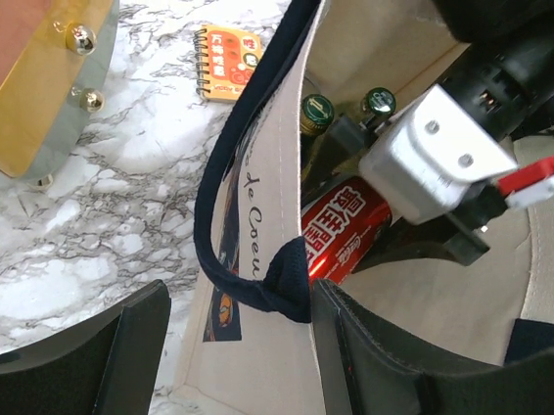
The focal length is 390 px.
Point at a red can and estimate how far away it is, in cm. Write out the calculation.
Location: (343, 224)
Opposite edges: (311, 204), (363, 256)
Span in the image = √((363 − 311)² + (256 − 204)²) = 74 px
True span ≈ 5.6 cm
Distance = focal length × true span / span in the image = 390 × 5.6 / 74 = 29.5 cm
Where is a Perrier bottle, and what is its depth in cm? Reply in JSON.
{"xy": [316, 110], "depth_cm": 27.3}
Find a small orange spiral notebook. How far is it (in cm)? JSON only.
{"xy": [229, 53], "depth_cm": 48.0}
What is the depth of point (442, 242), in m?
0.222
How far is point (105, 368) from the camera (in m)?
0.085
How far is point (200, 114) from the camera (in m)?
0.460
